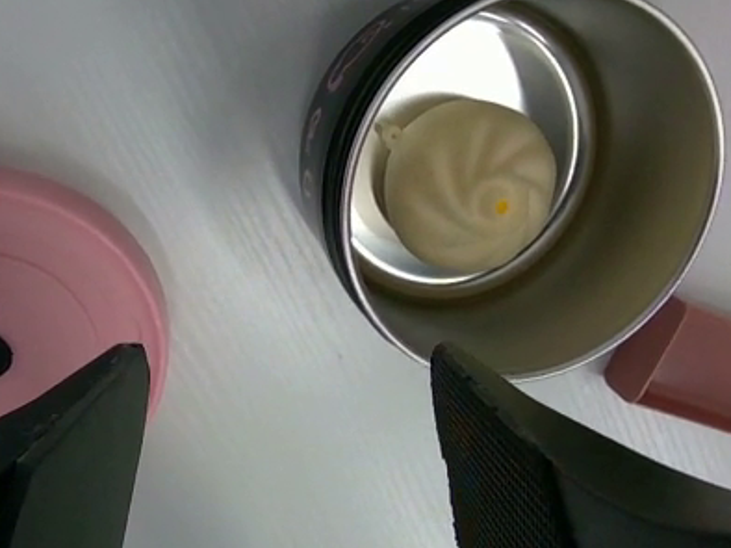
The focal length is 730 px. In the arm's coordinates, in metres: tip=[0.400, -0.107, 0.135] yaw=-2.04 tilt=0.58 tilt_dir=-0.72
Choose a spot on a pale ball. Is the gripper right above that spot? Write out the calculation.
Pale ball: at (470, 168)
Spot straight below the gripper: (234, 222)
Offset right in the image ≈ 0.072 m
Offset up in the image ≈ 0.023 m
Image right, in the arm's axes = (cos(yaw), sin(yaw)) = (cos(-2.04), sin(-2.04)) = (-0.452, -0.892)
Image up, in the arm's axes = (-sin(yaw), cos(yaw)) = (0.892, -0.452)
Move = offset right * image right + offset up * image up = 0.072 * (-0.452, -0.892) + 0.023 * (0.892, -0.452) = (-0.012, -0.075) m
Goal = tip + move = (0.400, -0.107) + (-0.012, -0.075) = (0.388, -0.182) m
Distance to move = sqrt((-0.012)^2 + (-0.075)^2) = 0.076 m
Lined up (within 0.02 m)? 0.076 >= 0.02, so no
